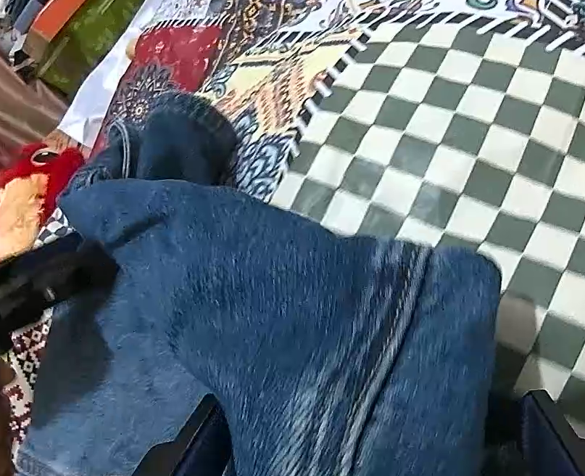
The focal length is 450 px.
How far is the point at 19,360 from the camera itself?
39.0 cm

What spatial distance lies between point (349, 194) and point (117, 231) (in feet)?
0.289

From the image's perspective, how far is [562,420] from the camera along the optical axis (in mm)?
79

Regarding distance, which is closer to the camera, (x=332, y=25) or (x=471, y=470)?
(x=471, y=470)

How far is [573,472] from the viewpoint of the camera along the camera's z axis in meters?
0.063

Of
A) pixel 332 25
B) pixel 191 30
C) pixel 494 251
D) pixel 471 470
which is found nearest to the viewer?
pixel 471 470

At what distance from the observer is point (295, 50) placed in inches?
9.87

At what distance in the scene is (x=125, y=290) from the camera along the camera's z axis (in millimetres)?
178

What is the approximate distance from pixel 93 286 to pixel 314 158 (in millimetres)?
111

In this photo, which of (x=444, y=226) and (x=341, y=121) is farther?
(x=341, y=121)

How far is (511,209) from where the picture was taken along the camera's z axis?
0.141 meters

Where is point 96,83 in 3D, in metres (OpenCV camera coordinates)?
(-0.403, -0.311, 0.801)

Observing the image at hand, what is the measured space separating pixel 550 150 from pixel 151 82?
0.448m

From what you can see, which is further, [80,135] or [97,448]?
[80,135]

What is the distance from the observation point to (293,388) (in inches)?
3.52

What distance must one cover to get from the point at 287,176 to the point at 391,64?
0.067 metres

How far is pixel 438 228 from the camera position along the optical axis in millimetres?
150

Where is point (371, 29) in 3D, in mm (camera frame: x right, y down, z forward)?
(35, -104, 201)

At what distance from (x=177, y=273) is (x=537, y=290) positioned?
11.0cm

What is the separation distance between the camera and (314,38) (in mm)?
239

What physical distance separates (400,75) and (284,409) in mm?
144

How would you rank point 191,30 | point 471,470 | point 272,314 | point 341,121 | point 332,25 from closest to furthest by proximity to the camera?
point 471,470
point 272,314
point 341,121
point 332,25
point 191,30

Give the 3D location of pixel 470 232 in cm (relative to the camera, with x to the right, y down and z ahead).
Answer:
(6.1, -0.2, 14.4)
